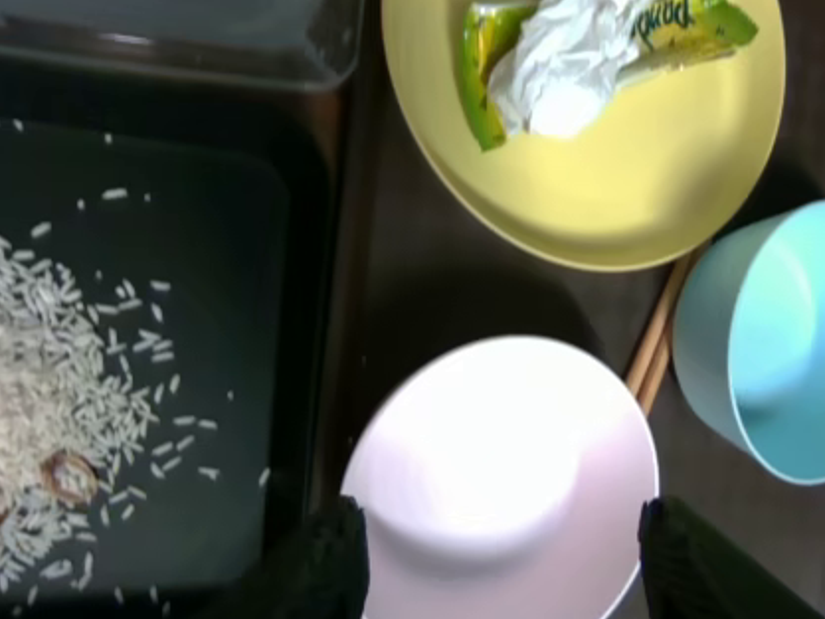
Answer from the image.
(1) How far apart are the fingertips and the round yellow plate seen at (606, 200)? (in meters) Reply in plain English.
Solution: My estimate: 0.207 m.
